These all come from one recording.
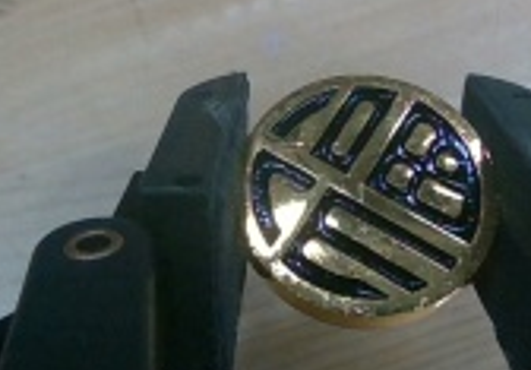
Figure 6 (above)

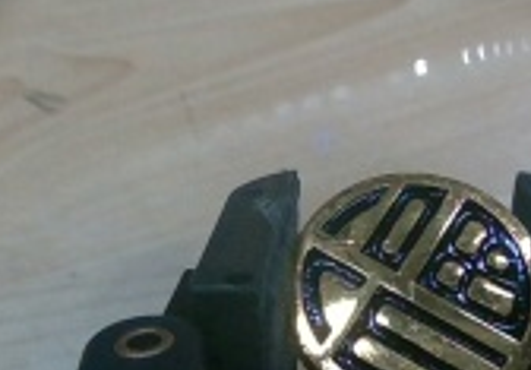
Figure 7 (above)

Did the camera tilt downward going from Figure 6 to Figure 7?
No.

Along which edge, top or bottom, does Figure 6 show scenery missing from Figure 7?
Bottom.

